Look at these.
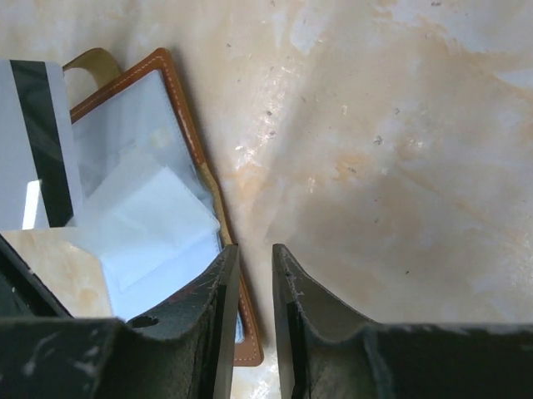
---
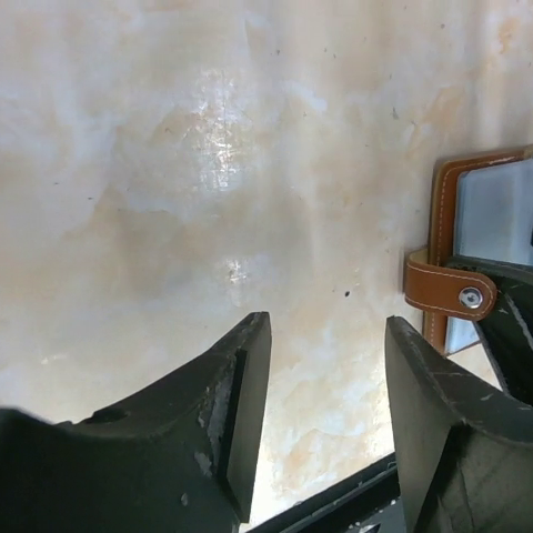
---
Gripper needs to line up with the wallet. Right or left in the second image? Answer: Right.
